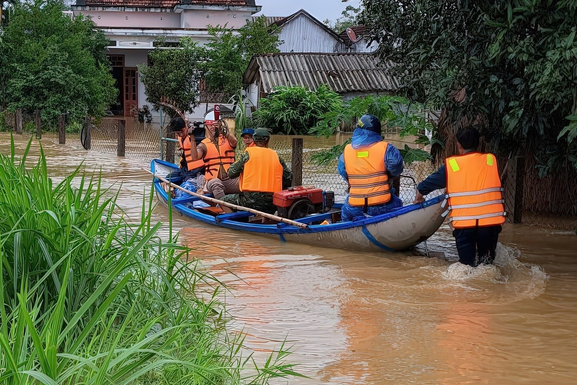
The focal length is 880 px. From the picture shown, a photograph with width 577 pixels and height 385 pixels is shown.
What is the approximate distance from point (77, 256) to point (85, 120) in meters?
18.8

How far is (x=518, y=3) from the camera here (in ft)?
29.1

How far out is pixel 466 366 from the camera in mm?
6220

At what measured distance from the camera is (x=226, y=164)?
13.2 m

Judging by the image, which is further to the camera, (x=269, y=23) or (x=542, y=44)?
(x=269, y=23)

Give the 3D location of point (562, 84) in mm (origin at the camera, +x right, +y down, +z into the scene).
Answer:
(2476, -980, 8217)

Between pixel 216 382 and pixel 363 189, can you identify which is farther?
pixel 363 189

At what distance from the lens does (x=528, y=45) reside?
8.67m

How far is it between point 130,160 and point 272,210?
10.1m

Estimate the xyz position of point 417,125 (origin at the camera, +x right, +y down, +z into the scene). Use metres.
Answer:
(1.92, -1.00, 13.34)

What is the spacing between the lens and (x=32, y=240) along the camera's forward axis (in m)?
5.08

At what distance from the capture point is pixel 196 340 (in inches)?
207

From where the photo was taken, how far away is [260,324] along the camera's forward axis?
7163 mm

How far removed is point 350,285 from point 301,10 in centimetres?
3123

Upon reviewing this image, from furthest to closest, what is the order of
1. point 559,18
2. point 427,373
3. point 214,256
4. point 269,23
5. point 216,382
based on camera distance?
point 269,23
point 214,256
point 559,18
point 427,373
point 216,382

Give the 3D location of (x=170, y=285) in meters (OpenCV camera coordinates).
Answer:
(-0.77, 0.61, 5.68)

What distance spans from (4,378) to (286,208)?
8.75 metres

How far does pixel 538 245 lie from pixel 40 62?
62.3 ft

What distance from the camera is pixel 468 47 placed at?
9.99 m

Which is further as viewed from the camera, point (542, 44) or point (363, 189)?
point (363, 189)

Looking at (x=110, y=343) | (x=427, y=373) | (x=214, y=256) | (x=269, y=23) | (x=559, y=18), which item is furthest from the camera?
(x=269, y=23)

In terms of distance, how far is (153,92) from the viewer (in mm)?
30474

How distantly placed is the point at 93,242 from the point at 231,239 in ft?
19.6
